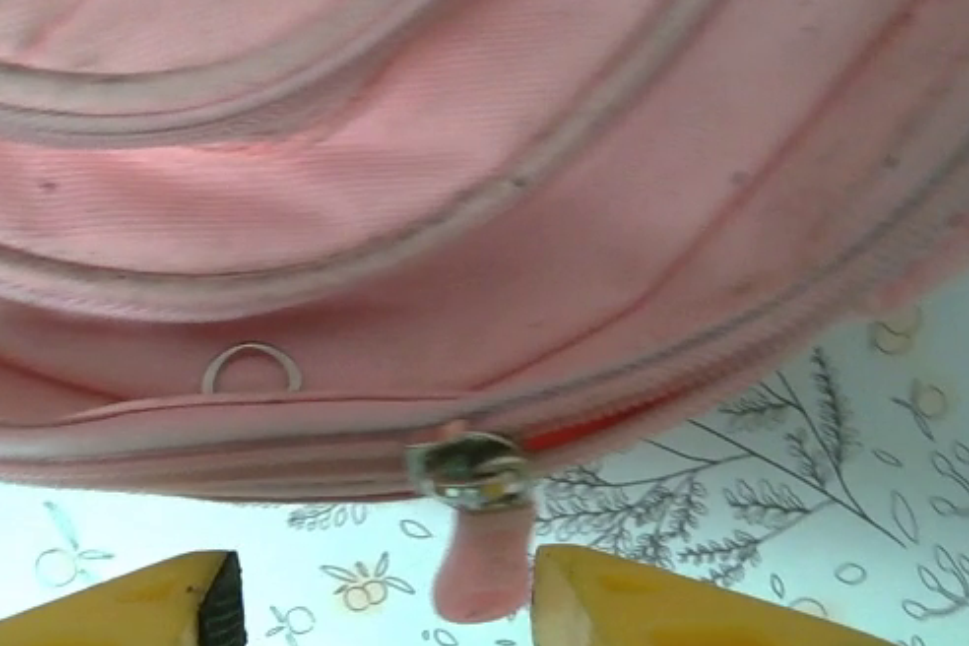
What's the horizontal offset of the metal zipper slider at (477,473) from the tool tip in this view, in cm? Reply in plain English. Measured left/right from the fingertips, the metal zipper slider at (477,473) sits 1.3 centimetres to the right.
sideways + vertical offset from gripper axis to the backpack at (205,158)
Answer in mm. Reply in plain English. To line the gripper up with the backpack at (205,158) in its own frame, it should move 25 millimetres to the left and 42 millimetres up.
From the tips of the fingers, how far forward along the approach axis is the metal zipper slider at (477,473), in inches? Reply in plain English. Moving straight along its axis, the tool tip reaches the level of the metal zipper slider at (477,473) after 0.7 inches.
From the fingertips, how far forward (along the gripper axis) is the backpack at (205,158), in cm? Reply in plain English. To be level with the backpack at (205,158), the gripper must still advance 3.8 centimetres.
